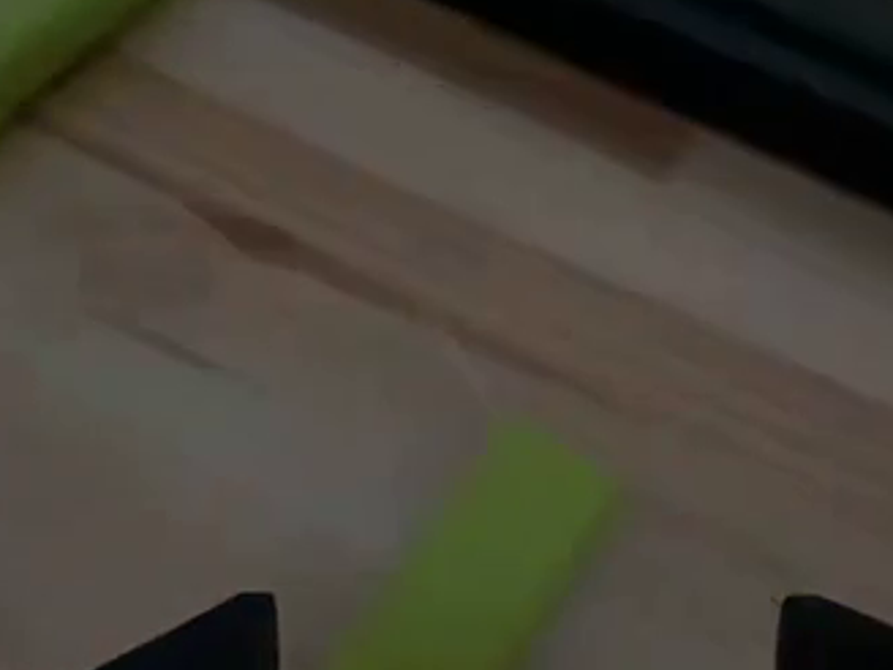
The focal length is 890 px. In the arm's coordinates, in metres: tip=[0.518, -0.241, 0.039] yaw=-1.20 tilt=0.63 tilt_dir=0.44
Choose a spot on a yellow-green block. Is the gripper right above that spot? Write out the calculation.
Yellow-green block: at (442, 652)
Where the gripper would land: (528, 641)
Offset right in the picture ~ -0.013 m
Offset up in the picture ~ -0.003 m
Picture right, in the arm's axes = (cos(yaw), sin(yaw)) = (cos(-1.20), sin(-1.20)) = (0.362, -0.932)
Picture up, in the arm's axes = (-sin(yaw), cos(yaw)) = (0.932, 0.362)
Move = offset right * picture right + offset up * picture up = -0.013 * (0.362, -0.932) + (-0.003) * (0.932, 0.362) = (-0.008, 0.011) m
Goal = tip + move = (0.518, -0.241) + (-0.008, 0.011) = (0.510, -0.230) m
Length of the move = sqrt((-0.008)**2 + 0.011**2) = 0.014 m
Lined up (within 0.02 m)? 0.014 < 0.02, so yes
